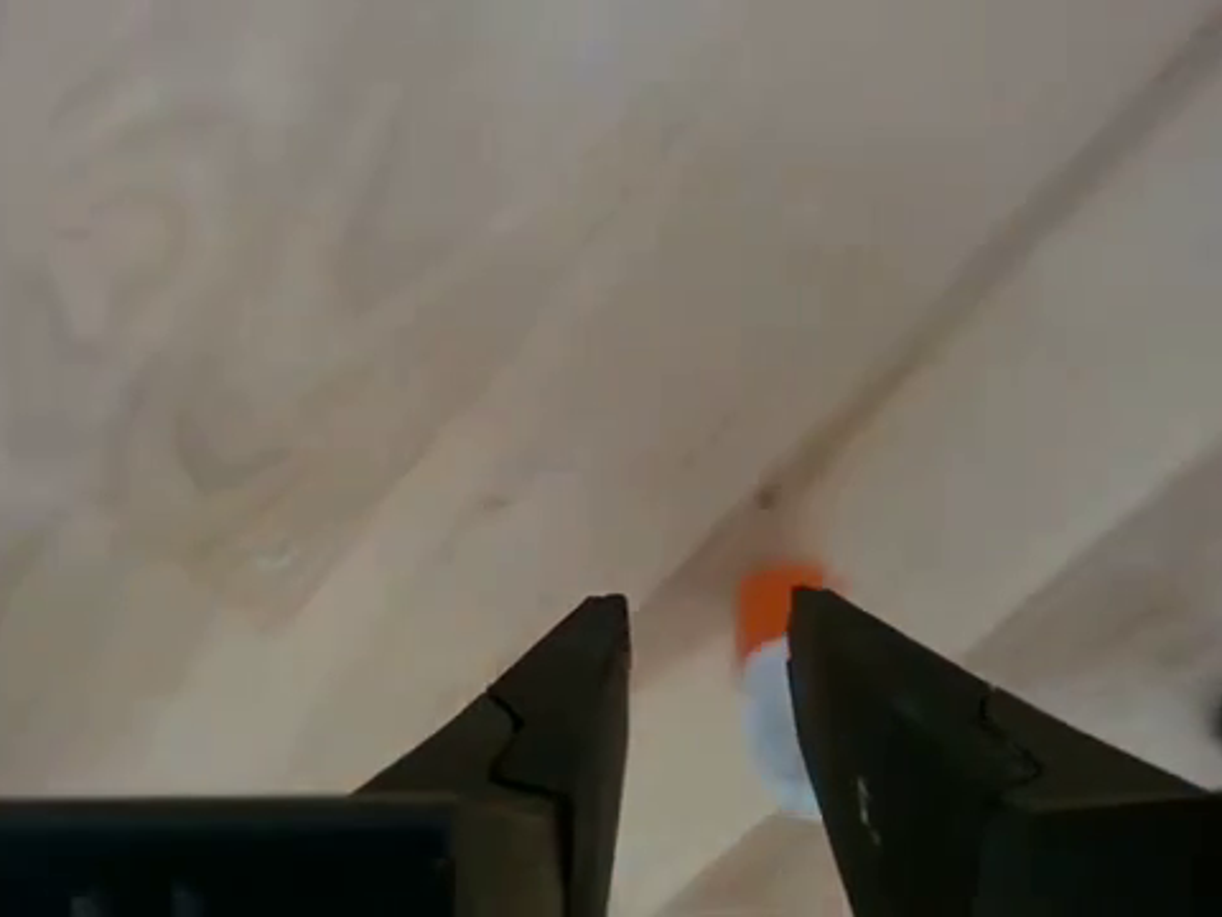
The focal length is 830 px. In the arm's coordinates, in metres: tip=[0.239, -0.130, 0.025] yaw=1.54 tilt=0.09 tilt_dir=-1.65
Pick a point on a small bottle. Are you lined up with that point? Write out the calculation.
Small bottle: at (767, 587)
Going straight down, the gripper lands at: (703, 507)
Gap right in the picture ≈ 0.011 m
Gap up in the picture ≈ -0.015 m
Picture right, in the arm's axes = (cos(yaw), sin(yaw)) = (cos(1.54), sin(1.54)) = (0.031, 1.000)
Picture up, in the arm's axes = (-sin(yaw), cos(yaw)) = (-1.000, 0.031)
Move = gap right × picture right + gap up × picture up = 0.011 × (0.031, 1.000) + (-0.015) × (-1.000, 0.031) = (0.015, 0.011) m
Goal = tip + move = (0.239, -0.130) + (0.015, 0.011) = (0.254, -0.119) m
Distance to move = √(0.015² + 0.011²) = 0.019 m
Lined up (within 0.02 m)? 0.019 < 0.02, so yes
